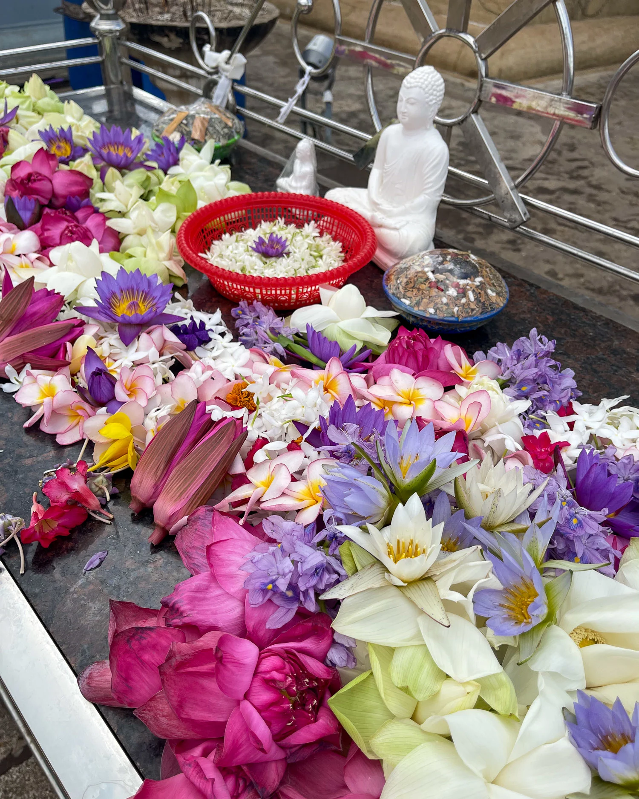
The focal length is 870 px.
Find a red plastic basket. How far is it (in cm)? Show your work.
Position in the image: (270, 211)
Opposite edges: (177, 243), (375, 244)
Size in pixels = √((375 - 177)² + (244 - 243)²) = 198 px
Real size ≈ 23.7 cm
Distance from the camera = focal length × real size / size in pixels = 870 × 23.7 / 198 = 104.1 cm
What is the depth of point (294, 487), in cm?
72.0
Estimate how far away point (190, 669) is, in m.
0.603
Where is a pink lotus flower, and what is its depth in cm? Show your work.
Position in the image: (220, 658)
Opposite edges: (116, 603), (337, 747)
Size in pixels = √((337 - 116)² + (747 - 603)²) = 264 px
Real size ≈ 18.7 cm
Distance from the camera = focal length × real size / size in pixels = 870 × 18.7 / 264 = 61.6 cm
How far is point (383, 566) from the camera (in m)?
0.620
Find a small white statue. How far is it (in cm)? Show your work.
Position in the image: (406, 173)
Opposite edges: (385, 268), (428, 66)
Size in pixels = √((428 - 385)² + (268 - 66)²) = 207 px
Real size ≈ 24.7 cm
Distance from the camera = focal length × real size / size in pixels = 870 × 24.7 / 207 = 103.8 cm
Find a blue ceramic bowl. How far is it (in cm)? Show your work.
Position in the image: (450, 271)
Opposite edges: (383, 282), (507, 301)
Size in pixels = √((507 - 383)² + (301 - 282)²) = 125 px
Real size ≈ 13.4 cm
Distance from the camera = focal length × real size / size in pixels = 870 × 13.4 / 125 = 93.3 cm
